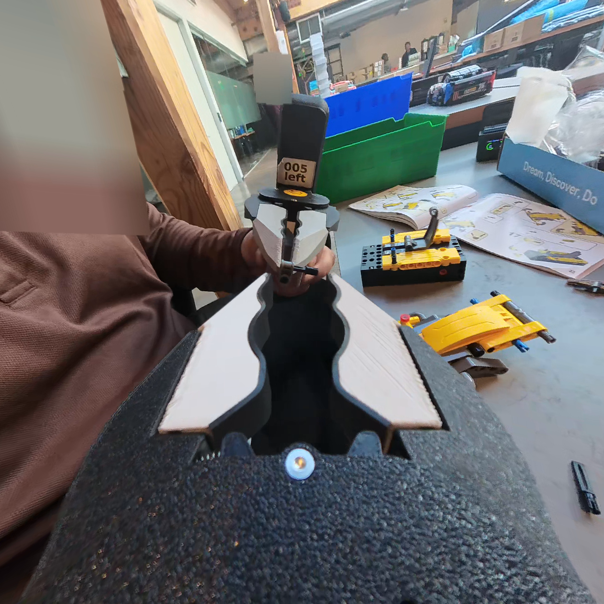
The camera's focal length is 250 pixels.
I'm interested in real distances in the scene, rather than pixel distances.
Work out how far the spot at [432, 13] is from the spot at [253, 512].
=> 761.8 centimetres
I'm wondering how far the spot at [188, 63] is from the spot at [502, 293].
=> 559.6 centimetres
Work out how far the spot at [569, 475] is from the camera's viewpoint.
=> 13.3 centimetres
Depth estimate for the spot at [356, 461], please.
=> 5.2 centimetres
